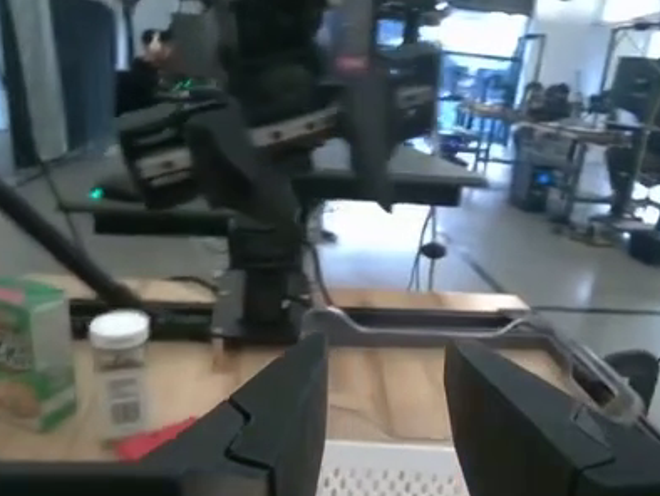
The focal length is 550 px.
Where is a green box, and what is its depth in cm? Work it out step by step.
Pixel: (17, 315)
Edges: (13, 280), (29, 428)
Apparent span = √((29 - 13)² + (428 - 280)²) = 149 px
True span ≈ 12.8 cm
Distance = focal length · true span / apparent span = 550 · 12.8 / 149 = 47.2 cm
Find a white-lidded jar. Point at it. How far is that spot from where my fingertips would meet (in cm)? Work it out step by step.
Where the fingertips would meet: at (398, 353), depth ≈ 10.9 cm
White-lidded jar: at (118, 327), depth ≈ 43.6 cm
Forward = object depth - fingertip depth = 43.6 - 10.9 = 32.7 cm
Right of the fingertips ≈ -19.4 cm
Down from the fingertips ≈ 3.5 cm
Straight-line distance = √(forward² + right² + down²) = √(32.7² + (-19.4)² + 3.5²) = 38.2 cm
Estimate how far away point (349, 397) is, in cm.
56.2
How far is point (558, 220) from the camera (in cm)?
490.4
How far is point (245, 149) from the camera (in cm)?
27.1
